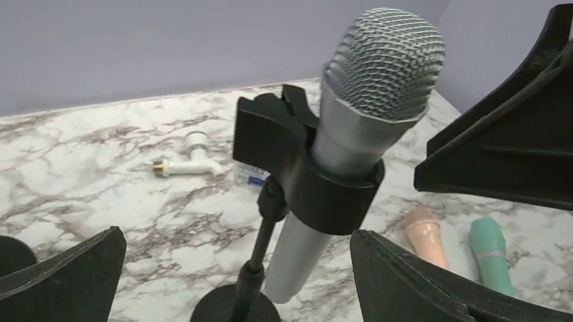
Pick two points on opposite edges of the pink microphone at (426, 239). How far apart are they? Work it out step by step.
Real size ≈ 4.1 cm
Opposite edges: (412, 243), (441, 236)
Size in the image = √((441 − 412)² + (243 − 236)²) = 30 px
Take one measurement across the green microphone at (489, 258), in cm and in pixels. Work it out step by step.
Real size ≈ 3.8 cm
Opposite edges: (477, 261), (505, 255)
Size in the image = √((505 − 477)² + (261 − 255)²) = 29 px
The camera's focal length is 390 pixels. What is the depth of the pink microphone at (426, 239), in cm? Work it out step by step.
Distance = focal length × real size / size in the image = 390 × 4.1 / 30 = 53.3 cm
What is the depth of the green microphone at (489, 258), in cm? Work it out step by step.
Distance = focal length × real size / size in the image = 390 × 3.8 / 29 = 51.1 cm
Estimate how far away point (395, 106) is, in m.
0.16
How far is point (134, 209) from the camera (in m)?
0.56
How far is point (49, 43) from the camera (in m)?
0.59
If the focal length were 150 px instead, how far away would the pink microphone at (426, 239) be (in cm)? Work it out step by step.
Distance = focal length × real size / size in the image = 150 × 4.1 / 30 = 20.5 cm
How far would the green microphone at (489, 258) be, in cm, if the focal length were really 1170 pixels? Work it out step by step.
Distance = focal length × real size / size in the image = 1170 × 3.8 / 29 = 153.3 cm
